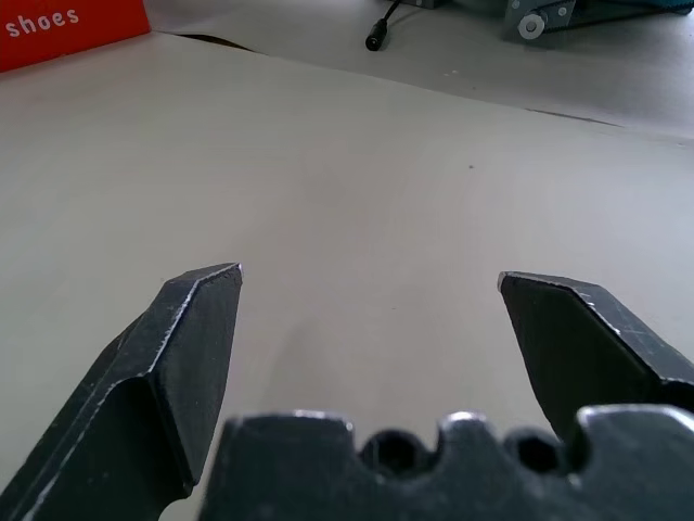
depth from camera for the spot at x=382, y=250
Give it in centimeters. Looks like 15.3 cm.
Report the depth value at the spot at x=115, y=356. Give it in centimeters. It's about 6.1 cm away.
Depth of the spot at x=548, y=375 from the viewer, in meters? Looks like 0.082 m.
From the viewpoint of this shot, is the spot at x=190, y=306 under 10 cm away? Yes
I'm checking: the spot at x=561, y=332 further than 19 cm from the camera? No
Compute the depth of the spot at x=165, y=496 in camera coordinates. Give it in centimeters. Roughly 6.3 cm from the viewpoint.
